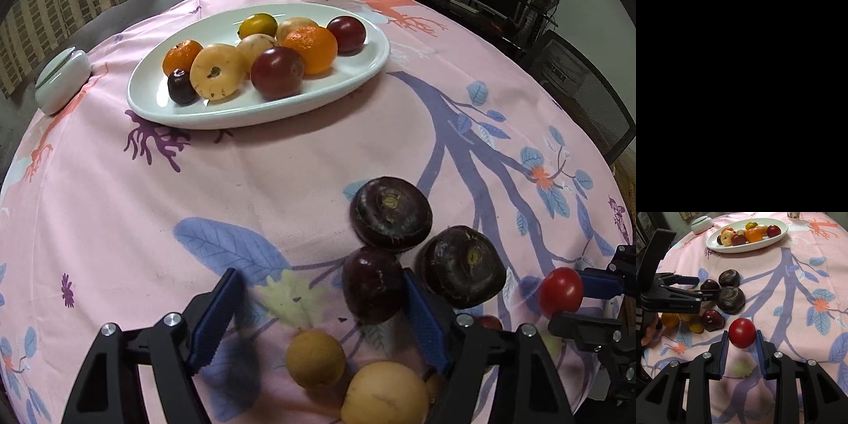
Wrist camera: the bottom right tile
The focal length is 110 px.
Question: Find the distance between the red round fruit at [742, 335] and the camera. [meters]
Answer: 0.11 meters

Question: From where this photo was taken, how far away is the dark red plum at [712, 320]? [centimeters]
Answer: 15 centimeters

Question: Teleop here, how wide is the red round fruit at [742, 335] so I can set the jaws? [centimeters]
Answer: 3 centimeters

